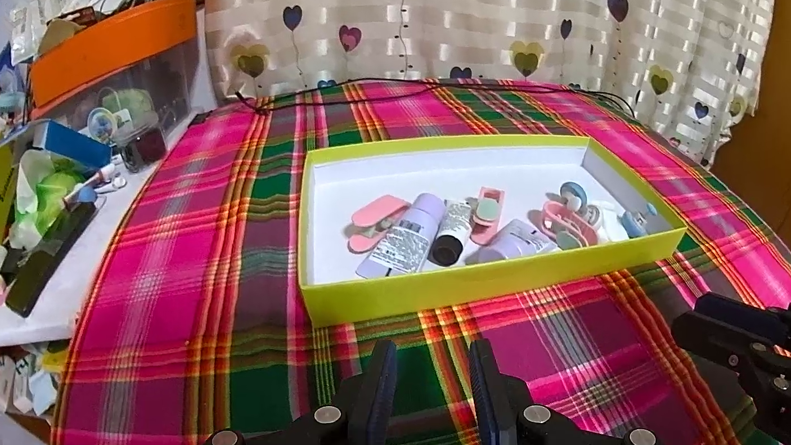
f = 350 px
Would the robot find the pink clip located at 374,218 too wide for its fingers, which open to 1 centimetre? Yes.
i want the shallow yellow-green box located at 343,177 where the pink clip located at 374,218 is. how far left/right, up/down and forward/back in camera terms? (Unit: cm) 4.2 centimetres to the right; 4.5 centimetres down; 7.3 centimetres back.
